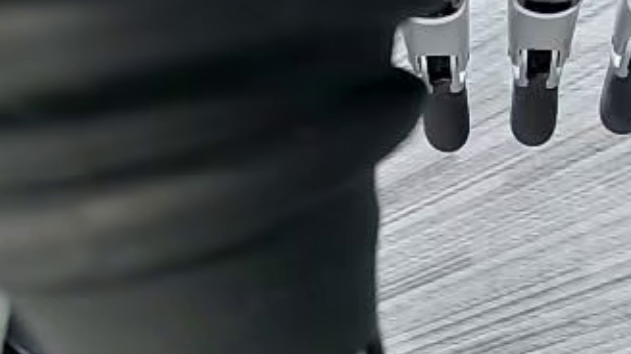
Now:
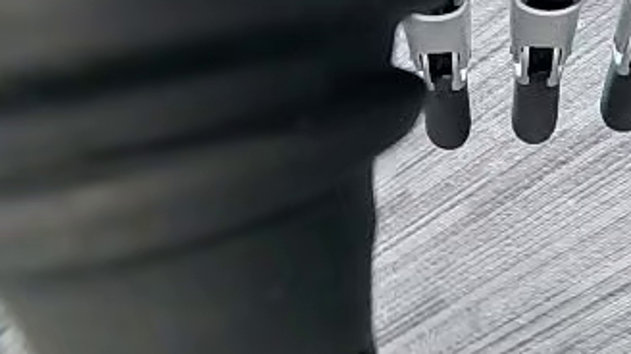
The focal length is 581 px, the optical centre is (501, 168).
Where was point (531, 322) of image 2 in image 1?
[543, 292]
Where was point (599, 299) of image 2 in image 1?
[608, 282]
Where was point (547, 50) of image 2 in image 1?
on the gripper
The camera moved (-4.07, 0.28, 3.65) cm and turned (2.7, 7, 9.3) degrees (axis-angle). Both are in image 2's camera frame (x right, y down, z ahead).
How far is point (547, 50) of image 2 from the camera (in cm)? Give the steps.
Match in image 1: it moves with the camera, so can't triangulate
Estimated depth ≈ 15.3 cm
